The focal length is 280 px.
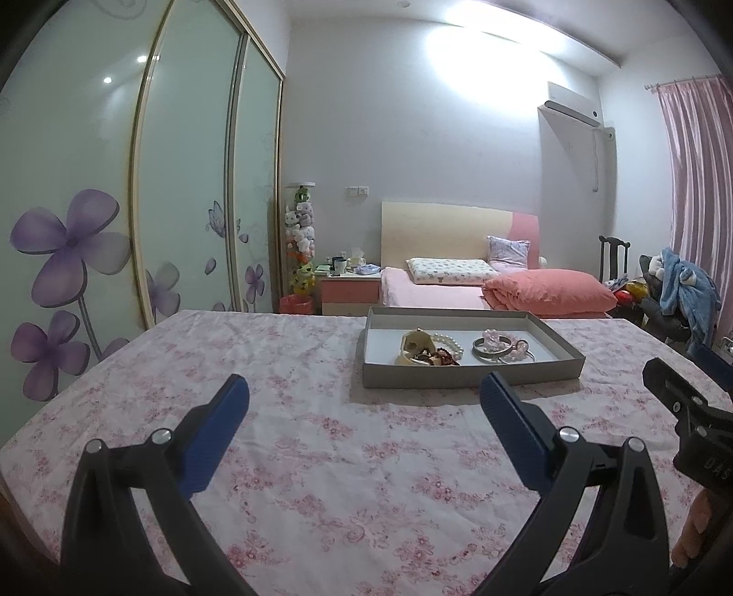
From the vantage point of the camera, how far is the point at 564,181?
2127mm

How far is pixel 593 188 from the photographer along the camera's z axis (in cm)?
212.1

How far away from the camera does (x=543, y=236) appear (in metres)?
2.283

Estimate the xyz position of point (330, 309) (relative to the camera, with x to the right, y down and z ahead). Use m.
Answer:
(-0.270, 0.081, 2.163)

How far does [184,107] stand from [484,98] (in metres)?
2.420

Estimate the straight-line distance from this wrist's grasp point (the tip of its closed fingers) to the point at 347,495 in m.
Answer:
0.134

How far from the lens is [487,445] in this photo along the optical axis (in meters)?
0.232

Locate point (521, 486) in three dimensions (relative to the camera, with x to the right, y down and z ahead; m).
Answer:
(0.134, 0.162, 0.175)

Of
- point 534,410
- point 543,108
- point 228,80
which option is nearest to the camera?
point 534,410

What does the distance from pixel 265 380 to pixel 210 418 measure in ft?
0.934

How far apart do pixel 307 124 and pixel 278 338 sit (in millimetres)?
2270

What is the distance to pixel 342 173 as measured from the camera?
219.2cm

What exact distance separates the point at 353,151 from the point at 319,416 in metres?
2.302

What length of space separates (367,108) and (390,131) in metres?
0.297

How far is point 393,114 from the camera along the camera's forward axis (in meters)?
2.035

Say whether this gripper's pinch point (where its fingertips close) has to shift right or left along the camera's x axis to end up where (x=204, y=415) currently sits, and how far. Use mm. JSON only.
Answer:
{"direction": "left", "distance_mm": 52}

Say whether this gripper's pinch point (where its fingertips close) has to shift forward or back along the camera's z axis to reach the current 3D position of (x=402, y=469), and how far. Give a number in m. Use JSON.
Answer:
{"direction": "forward", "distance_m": 0.082}

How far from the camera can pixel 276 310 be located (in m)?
2.342

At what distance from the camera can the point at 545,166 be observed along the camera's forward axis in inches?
82.73

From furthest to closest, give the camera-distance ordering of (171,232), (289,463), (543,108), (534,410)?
(543,108)
(171,232)
(289,463)
(534,410)

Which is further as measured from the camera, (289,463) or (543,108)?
(543,108)

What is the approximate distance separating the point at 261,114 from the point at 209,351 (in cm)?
198.7

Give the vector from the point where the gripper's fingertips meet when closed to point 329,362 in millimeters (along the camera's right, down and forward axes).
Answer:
(-52, 56, 264)

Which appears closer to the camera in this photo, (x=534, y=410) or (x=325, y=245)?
(x=534, y=410)

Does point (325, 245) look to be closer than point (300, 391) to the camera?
No

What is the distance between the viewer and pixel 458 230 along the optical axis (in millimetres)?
2241

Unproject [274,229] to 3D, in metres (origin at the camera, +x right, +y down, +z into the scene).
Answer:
(-0.770, -0.580, 2.228)
